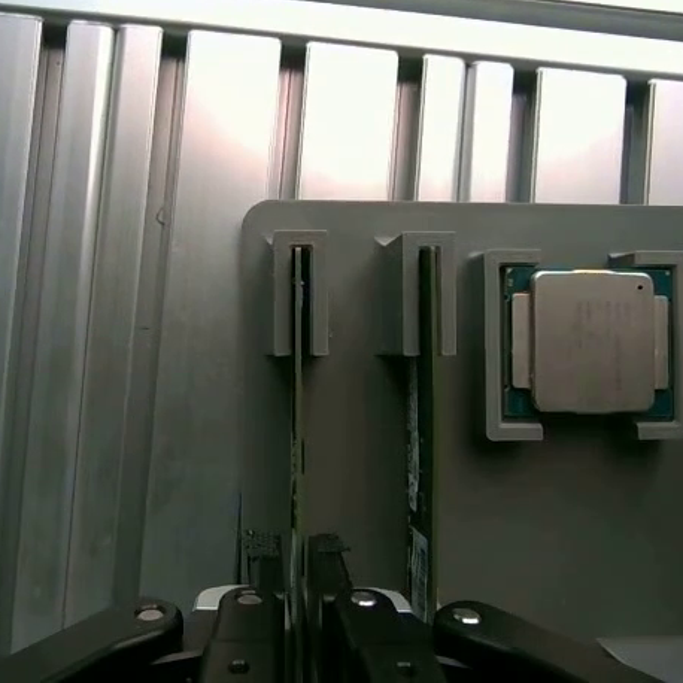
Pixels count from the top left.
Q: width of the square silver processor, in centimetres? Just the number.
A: 3.8
